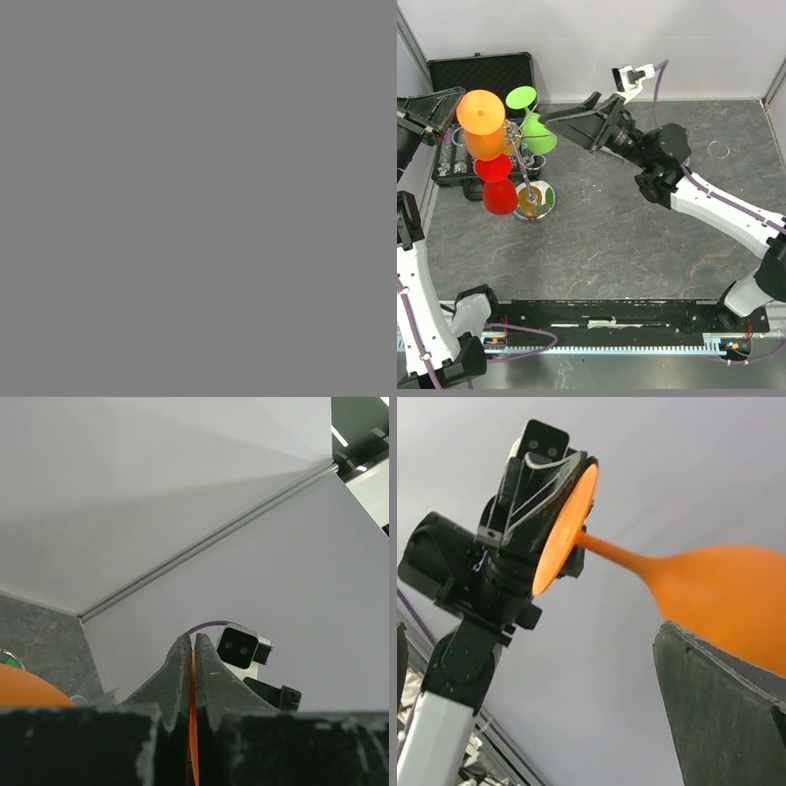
Which is farther away in this picture, point (675, 429) or point (534, 564)?
=> point (675, 429)
How far is point (413, 781) from where the picture was taken, in cm? Digits only.
=> 37.7
How far off is point (620, 785) from whoever took this picture, in cm? Digits only.
=> 78.7
Work out how far point (464, 732) is from the camera's viewpoint. [cm] Digits only.
=> 38.8
Quick one: depth of point (767, 770), in cm? Digits only.
=> 8.3
I'd like the distance from the camera to point (473, 492). [cm] Digits only.
=> 66.4
How much is the distance from point (767, 770) to point (413, 781), in cm? Digits only.
=> 37.6
